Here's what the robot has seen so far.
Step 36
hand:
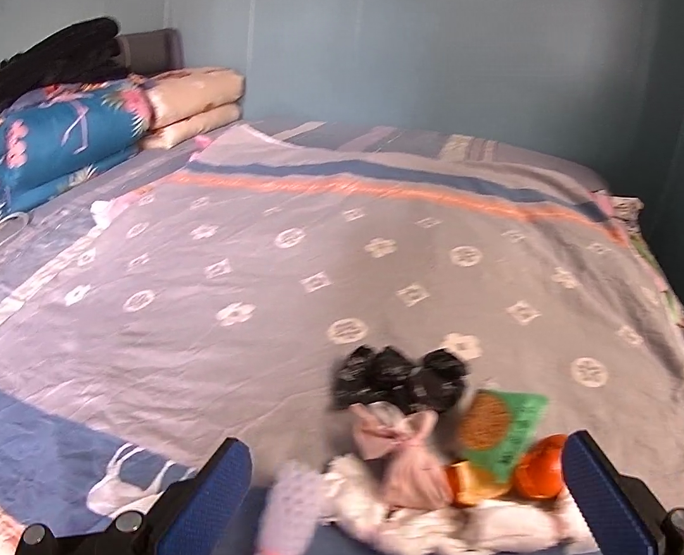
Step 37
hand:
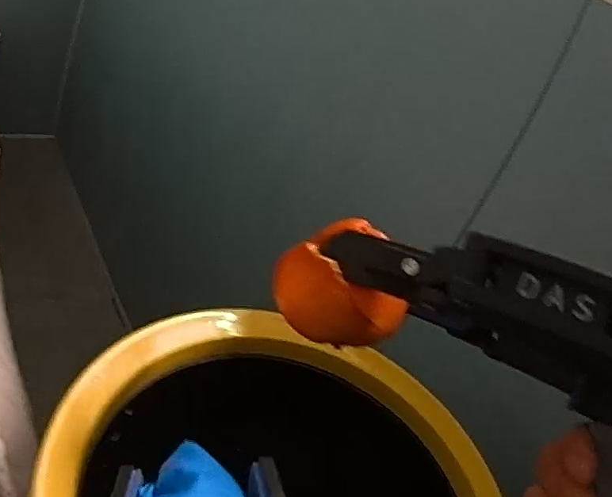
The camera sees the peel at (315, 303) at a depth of 178 mm.
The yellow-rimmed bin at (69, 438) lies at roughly 176 mm from the camera.
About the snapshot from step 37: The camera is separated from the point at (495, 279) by 120 mm.
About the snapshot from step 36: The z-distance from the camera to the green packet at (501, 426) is 275 mm.
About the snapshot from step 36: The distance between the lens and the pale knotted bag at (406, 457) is 258 mm.
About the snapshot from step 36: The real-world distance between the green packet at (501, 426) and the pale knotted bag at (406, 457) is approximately 84 mm.
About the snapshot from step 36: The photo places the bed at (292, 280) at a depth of 546 mm.
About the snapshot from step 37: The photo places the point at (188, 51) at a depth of 799 mm.
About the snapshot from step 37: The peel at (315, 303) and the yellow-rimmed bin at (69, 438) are 117 mm apart.
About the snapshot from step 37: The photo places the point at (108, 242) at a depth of 1095 mm.
